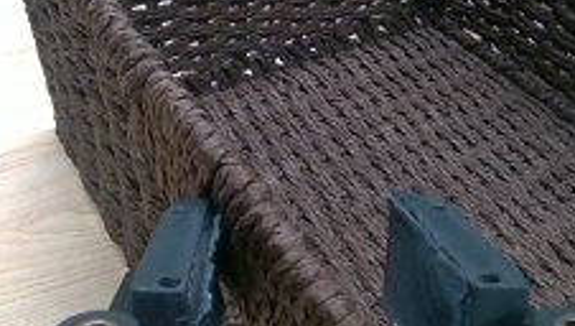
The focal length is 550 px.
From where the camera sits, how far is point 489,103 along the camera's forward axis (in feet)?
0.992

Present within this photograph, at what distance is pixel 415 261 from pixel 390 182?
0.554ft

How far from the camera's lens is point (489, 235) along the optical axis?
9.37 inches

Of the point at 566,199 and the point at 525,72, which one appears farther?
the point at 525,72

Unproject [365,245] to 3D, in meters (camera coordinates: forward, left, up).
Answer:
(0.227, -0.031, -0.034)

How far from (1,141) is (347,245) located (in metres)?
0.175

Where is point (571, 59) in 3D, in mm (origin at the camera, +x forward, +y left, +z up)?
(299, -145, 52)

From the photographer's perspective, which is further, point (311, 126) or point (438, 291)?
point (311, 126)

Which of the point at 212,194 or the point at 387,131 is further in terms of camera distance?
the point at 387,131

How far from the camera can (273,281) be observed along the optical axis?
8.3cm

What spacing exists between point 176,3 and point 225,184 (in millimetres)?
197

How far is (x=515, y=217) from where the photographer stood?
0.247 metres

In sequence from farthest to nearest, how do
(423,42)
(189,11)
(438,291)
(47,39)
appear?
(423,42)
(189,11)
(47,39)
(438,291)

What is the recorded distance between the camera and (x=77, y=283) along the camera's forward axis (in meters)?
0.208

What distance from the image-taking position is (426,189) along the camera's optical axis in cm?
25.3

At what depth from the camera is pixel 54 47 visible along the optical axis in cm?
20.6

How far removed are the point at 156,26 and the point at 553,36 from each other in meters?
0.205

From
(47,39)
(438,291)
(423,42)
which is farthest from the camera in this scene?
(423,42)

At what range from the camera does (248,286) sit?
9.2 cm

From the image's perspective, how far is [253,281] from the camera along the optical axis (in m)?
0.089

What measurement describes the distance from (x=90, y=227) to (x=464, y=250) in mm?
185

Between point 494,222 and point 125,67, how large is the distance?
18.3cm

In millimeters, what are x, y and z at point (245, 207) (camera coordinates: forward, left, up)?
(88, 7, -7)
